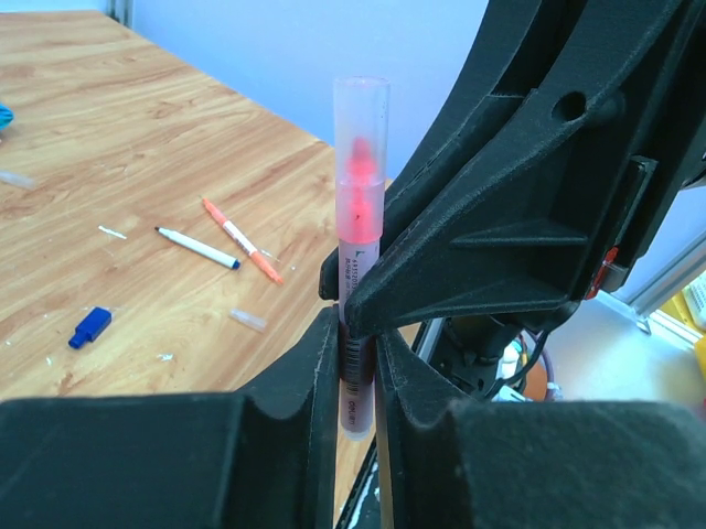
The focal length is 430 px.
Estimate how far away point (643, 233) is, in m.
0.135
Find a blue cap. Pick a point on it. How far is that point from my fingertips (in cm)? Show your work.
Where the fingertips would meet: at (357, 322), depth ≈ 14.9 cm
Blue cap: at (94, 324), depth ≈ 31.1 cm
Ahead = object depth - fingertip depth = 31.1 - 14.9 = 16.2 cm
Right of the fingertips ≈ -19.3 cm
Down from the fingertips ≈ 2.3 cm
Straight-line distance = √(ahead² + right² + down²) = √(16.2² + (-19.3)² + 2.3²) = 25.3 cm
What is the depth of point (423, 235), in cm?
11.2
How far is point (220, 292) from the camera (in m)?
0.391
